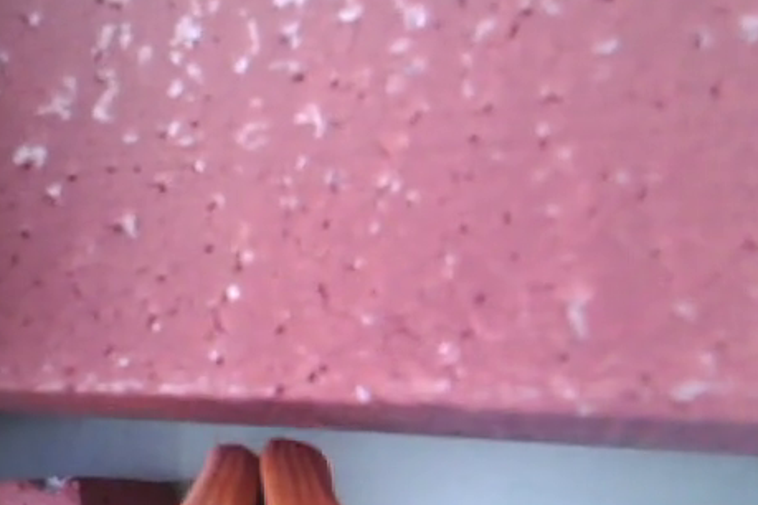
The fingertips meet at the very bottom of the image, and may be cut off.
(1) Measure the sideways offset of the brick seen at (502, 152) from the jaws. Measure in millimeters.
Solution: Right: 26 millimeters.
